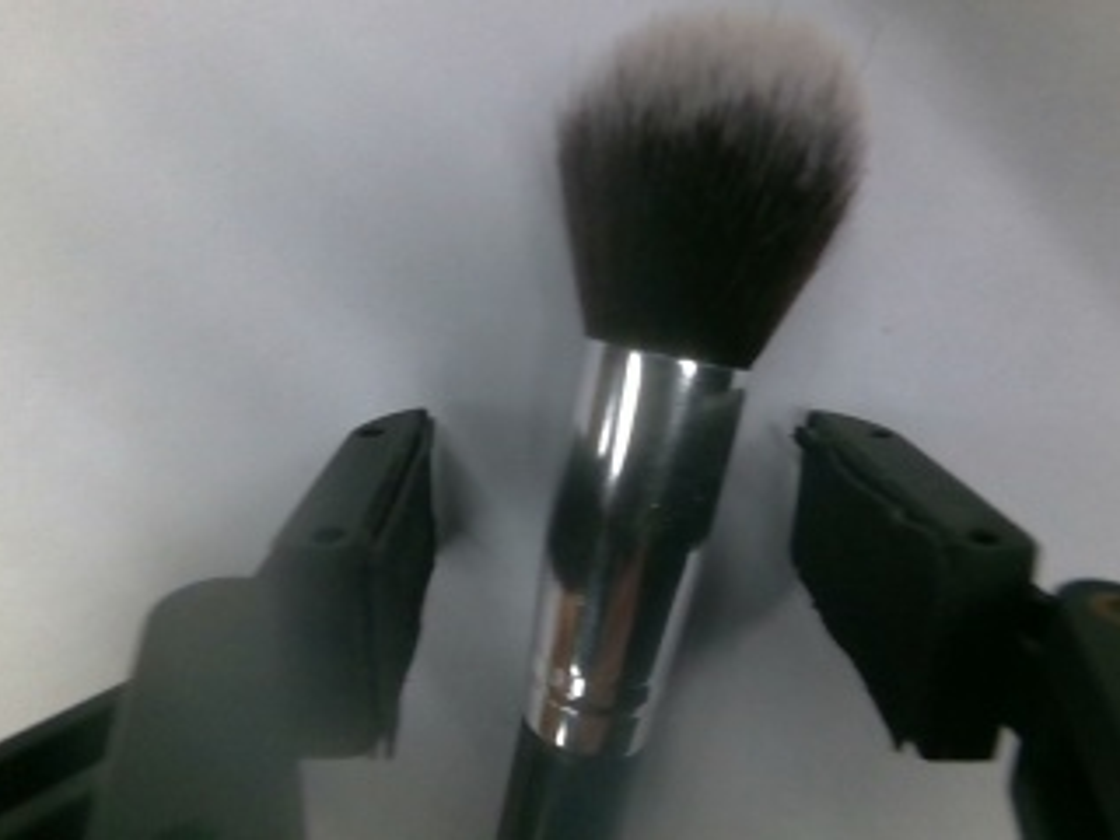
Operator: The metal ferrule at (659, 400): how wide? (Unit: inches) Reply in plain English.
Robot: Width-wise, the metal ferrule at (659, 400) comes in at 0.7 inches.
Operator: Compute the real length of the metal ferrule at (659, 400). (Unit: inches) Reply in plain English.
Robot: The span of the metal ferrule at (659, 400) along its longest direction is 2.0 inches.
